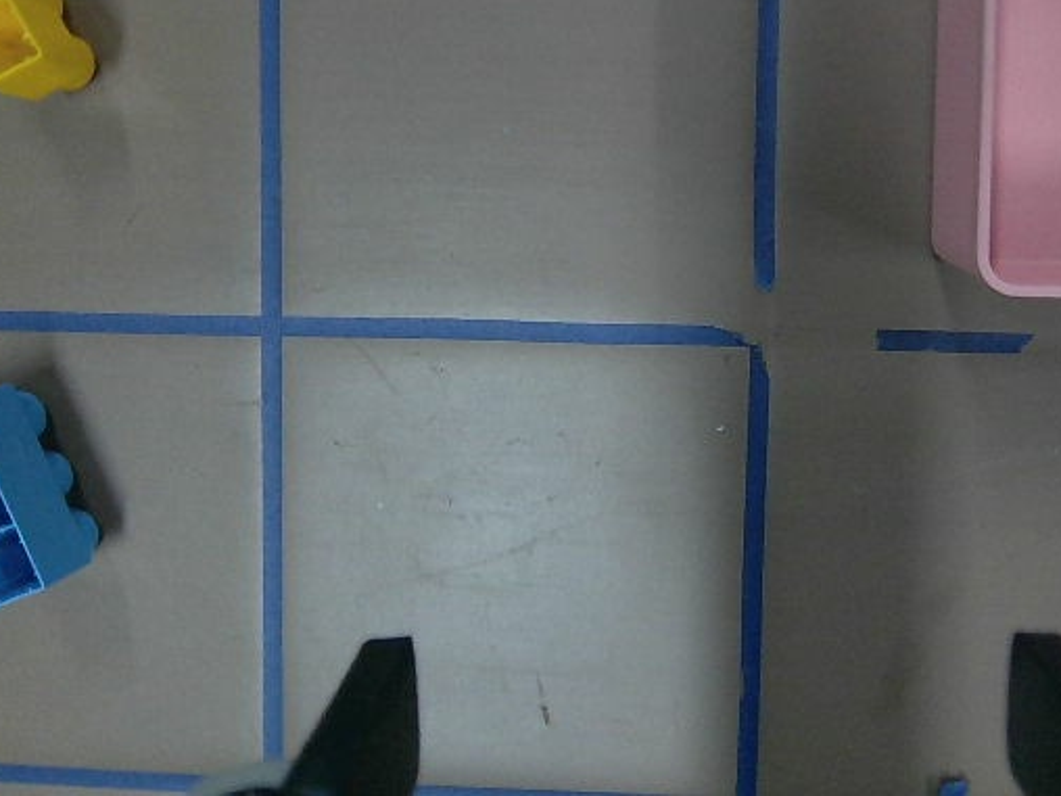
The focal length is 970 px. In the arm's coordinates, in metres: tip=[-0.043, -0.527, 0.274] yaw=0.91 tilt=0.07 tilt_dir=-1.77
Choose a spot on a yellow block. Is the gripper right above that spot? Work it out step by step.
Yellow block: pixel (26, 55)
Spot straight below the gripper: (707, 339)
Gap right in the image ≈ -0.306 m
Gap up in the image ≈ 0.130 m
Image right, in the arm's axes = (cos(yaw), sin(yaw)) = (cos(0.91), sin(0.91)) = (0.614, 0.790)
Image up, in the arm's axes = (-sin(yaw), cos(yaw)) = (-0.790, 0.614)
Move = gap right * image right + gap up * image up = -0.306 * (0.614, 0.790) + 0.130 * (-0.790, 0.614) = (-0.291, -0.162) m
New position = tip + move = (-0.043, -0.527) + (-0.291, -0.162) = (-0.334, -0.689) m
Length of the move = sqrt((-0.291)^2 + (-0.162)^2) = 0.333 m
Lined up (within 0.02 m)? 0.333 >= 0.02, so no
